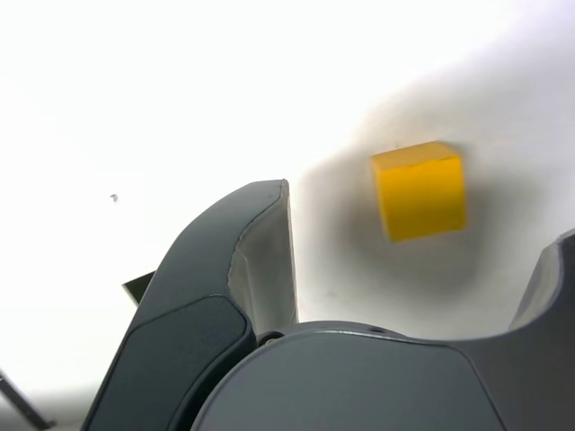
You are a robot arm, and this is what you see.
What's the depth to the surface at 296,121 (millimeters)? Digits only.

210

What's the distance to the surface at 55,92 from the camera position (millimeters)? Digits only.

221

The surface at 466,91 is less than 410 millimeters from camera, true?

yep

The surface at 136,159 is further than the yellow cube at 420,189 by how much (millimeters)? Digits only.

51

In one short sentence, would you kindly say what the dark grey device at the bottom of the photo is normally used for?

It is a gripper, normally used for grasping and holding objects.

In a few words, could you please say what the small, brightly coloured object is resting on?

On a white surface.

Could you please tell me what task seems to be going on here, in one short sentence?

The gripper seems to be getting into position to pick up a yellow block.

